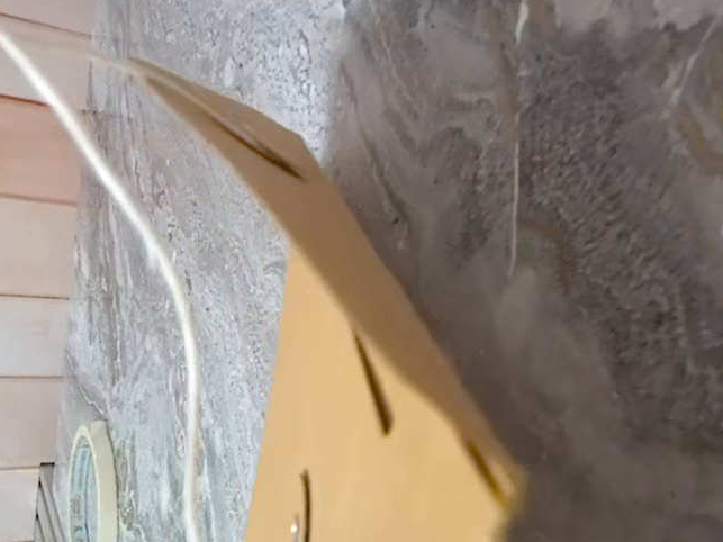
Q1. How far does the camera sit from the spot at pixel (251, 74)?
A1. 0.275 m

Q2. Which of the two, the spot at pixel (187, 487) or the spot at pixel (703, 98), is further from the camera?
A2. the spot at pixel (187, 487)

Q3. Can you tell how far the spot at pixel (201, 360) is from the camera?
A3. 0.307 m

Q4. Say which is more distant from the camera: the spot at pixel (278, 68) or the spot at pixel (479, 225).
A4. the spot at pixel (278, 68)

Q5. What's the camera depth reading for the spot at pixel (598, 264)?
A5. 0.132 m

